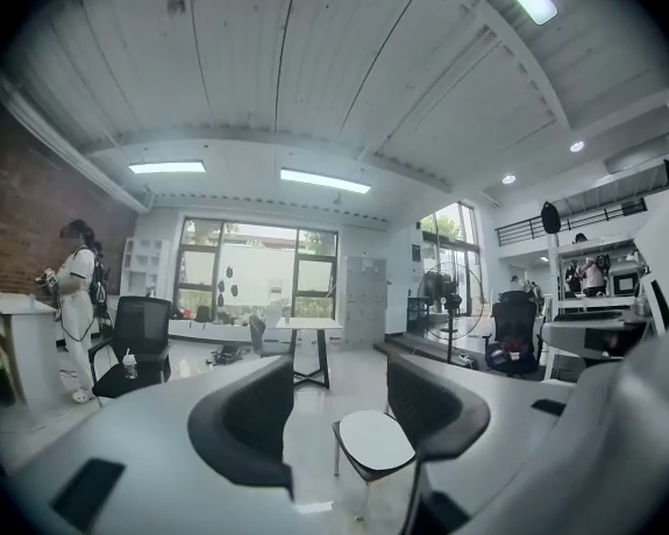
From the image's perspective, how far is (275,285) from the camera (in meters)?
3.51

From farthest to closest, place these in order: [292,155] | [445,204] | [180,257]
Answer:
[180,257]
[445,204]
[292,155]

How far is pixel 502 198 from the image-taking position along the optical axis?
6400mm

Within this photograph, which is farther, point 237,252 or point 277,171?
point 237,252

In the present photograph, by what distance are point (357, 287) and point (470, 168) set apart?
305.9cm

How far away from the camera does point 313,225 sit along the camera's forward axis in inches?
168.16

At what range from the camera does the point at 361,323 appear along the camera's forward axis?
3663mm

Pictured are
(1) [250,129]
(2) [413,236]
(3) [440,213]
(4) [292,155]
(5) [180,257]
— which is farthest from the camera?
(3) [440,213]

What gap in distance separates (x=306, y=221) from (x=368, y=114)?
2.87m

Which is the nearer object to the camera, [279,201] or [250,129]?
[250,129]

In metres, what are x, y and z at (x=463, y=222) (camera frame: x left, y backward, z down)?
(-5.449, -6.311, -1.921)

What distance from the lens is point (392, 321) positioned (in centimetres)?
385.1

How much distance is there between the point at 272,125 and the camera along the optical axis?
1739 mm

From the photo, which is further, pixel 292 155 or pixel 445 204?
pixel 445 204

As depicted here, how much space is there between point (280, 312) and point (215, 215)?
8.740 feet

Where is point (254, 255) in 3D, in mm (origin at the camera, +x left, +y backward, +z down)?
(1867, -3932, -285)

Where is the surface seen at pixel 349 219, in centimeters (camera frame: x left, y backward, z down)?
(-36.8, -426.0, -119.6)

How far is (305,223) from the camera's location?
13.855ft

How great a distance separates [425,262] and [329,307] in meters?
3.47

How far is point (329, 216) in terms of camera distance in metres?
4.11

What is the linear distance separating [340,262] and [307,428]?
3.41 meters

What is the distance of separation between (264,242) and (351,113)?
3249 mm

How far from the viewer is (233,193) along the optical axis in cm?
327.3
